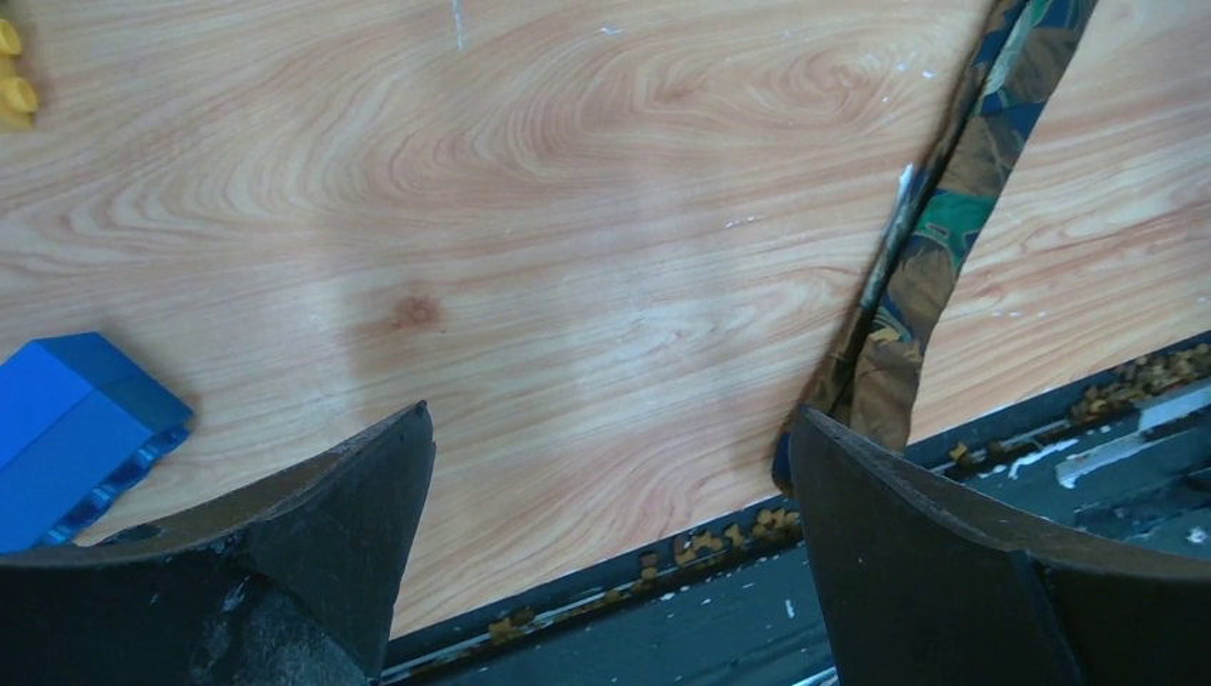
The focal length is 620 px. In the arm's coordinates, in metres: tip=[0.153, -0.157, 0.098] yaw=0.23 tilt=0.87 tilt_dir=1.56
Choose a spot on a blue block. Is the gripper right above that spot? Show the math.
Blue block: pixel (94, 420)
Where the gripper would land: (546, 381)
Gap right in the image ≈ -0.133 m
Gap up in the image ≈ -0.006 m
Image right, in the arm's axes = (cos(yaw), sin(yaw)) = (cos(0.23), sin(0.23)) = (0.974, 0.228)
Image up, in the arm's axes = (-sin(yaw), cos(yaw)) = (-0.228, 0.974)
Move = gap right * image right + gap up * image up = -0.133 * (0.974, 0.228) + (-0.006) * (-0.228, 0.974) = (-0.128, -0.036) m
New position = tip + move = (0.153, -0.157) + (-0.128, -0.036) = (0.025, -0.193) m
Length of the move = sqrt((-0.128)^2 + (-0.036)^2) = 0.133 m
Lined up (within 0.02 m)? 0.133 >= 0.02, so no
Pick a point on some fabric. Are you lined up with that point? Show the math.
Fabric: pixel (868, 378)
Where the gripper would land: (546, 381)
Gap right in the image ≈ 0.126 m
Gap up in the image ≈ 0.001 m
Image right, in the arm's axes = (cos(yaw), sin(yaw)) = (cos(0.23), sin(0.23)) = (0.974, 0.228)
Image up, in the arm's axes = (-sin(yaw), cos(yaw)) = (-0.228, 0.974)
Move = gap right * image right + gap up * image up = 0.126 * (0.974, 0.228) + 0.001 * (-0.228, 0.974) = (0.122, 0.030) m
New position = tip + move = (0.153, -0.157) + (0.122, 0.030) = (0.275, -0.127) m
Length of the move = sqrt(0.122^2 + 0.030^2) = 0.126 m
Lined up (within 0.02 m)? 0.126 >= 0.02, so no
